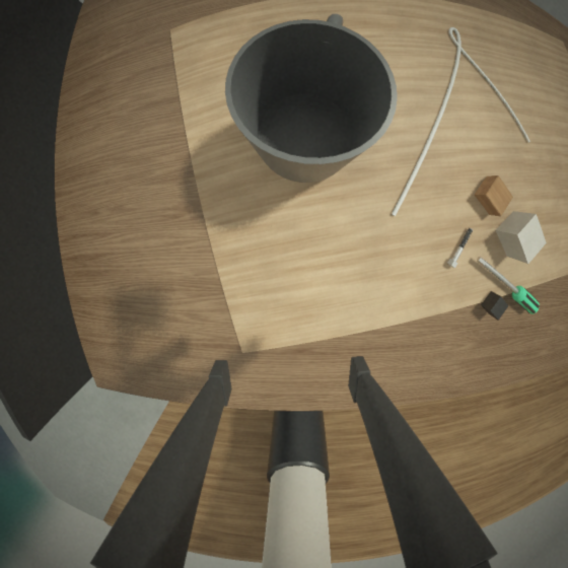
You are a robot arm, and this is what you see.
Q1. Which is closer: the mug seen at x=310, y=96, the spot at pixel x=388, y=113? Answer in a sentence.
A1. Of the mug seen at x=310, y=96 and the spot at pixel x=388, y=113, the camera is closer to the spot at pixel x=388, y=113.

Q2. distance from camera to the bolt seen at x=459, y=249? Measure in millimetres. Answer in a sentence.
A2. The distance between the lens and the bolt seen at x=459, y=249 is 227 millimetres.

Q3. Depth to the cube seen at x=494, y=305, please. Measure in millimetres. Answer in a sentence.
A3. The cube seen at x=494, y=305 has a depth from the camera of 228 millimetres.

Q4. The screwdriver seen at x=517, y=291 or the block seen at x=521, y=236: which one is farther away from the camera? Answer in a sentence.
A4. Of the screwdriver seen at x=517, y=291 and the block seen at x=521, y=236, the one farther from the camera is the screwdriver.

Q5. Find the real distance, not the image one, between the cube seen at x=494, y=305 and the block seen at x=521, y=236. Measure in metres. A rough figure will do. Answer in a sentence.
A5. As the crow flies, the cube seen at x=494, y=305 to the block seen at x=521, y=236 is 0.08 metres.

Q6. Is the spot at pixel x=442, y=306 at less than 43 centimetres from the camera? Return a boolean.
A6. true

